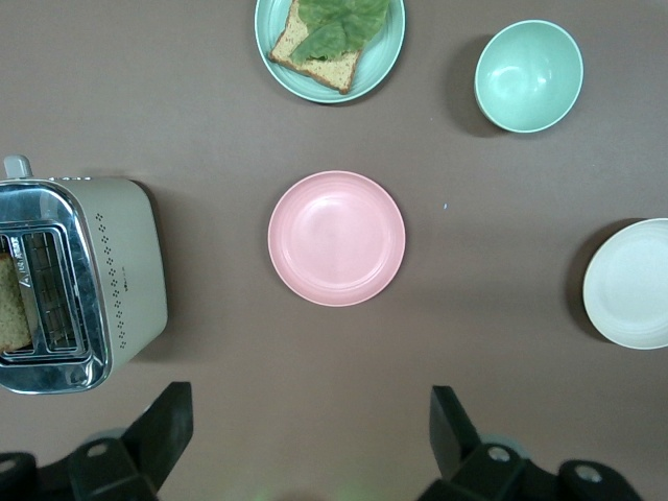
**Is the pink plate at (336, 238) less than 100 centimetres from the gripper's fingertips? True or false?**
true

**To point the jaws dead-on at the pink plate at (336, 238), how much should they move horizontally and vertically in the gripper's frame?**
right 0.8 centimetres; up 4.8 centimetres

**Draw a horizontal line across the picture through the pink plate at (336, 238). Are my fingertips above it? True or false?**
false

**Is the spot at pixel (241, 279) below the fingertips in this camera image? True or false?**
false

